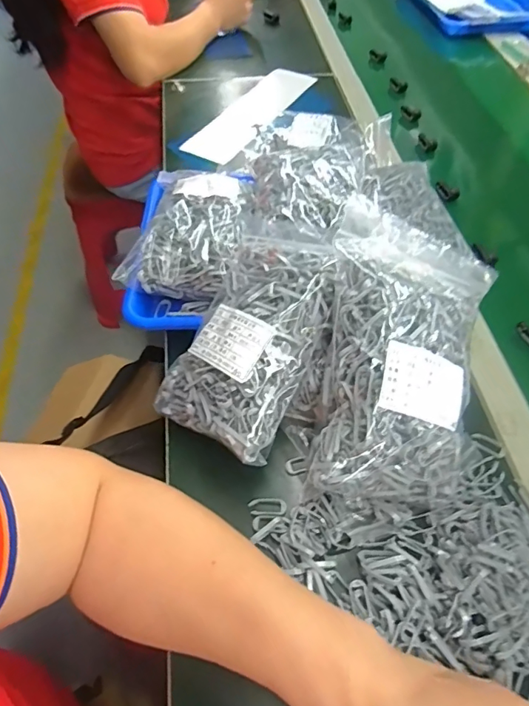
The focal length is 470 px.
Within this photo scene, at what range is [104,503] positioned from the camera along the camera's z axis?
313mm

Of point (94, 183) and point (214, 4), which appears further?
point (94, 183)

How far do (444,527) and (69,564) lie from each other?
10.81 inches

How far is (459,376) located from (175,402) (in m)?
0.23

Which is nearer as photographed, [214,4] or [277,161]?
[277,161]

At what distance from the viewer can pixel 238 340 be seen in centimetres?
37.2

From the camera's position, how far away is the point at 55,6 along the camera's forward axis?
2.744 feet

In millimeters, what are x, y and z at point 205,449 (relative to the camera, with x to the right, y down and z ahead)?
(-56, 92, 437)

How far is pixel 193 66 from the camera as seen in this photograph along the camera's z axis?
33.48 inches

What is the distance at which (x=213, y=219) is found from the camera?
0.49m

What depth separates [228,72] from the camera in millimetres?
851

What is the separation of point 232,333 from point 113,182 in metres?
0.88

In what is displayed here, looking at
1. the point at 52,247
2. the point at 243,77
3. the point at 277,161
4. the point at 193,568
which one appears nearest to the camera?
the point at 193,568

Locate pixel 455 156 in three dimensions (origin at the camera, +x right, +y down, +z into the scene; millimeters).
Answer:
(480, -490, 1182)

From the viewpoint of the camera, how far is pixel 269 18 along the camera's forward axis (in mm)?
967

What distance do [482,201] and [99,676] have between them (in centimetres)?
115.1

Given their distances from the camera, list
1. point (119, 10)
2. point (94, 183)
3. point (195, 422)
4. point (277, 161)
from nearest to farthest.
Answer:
1. point (195, 422)
2. point (277, 161)
3. point (119, 10)
4. point (94, 183)

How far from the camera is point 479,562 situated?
1.072 ft

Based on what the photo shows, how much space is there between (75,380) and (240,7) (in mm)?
740

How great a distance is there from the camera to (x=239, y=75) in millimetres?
846

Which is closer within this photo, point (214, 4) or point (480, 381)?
point (480, 381)

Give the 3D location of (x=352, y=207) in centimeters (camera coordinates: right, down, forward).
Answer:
(8.8, -14.3, 46.8)

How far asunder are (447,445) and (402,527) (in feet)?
0.25
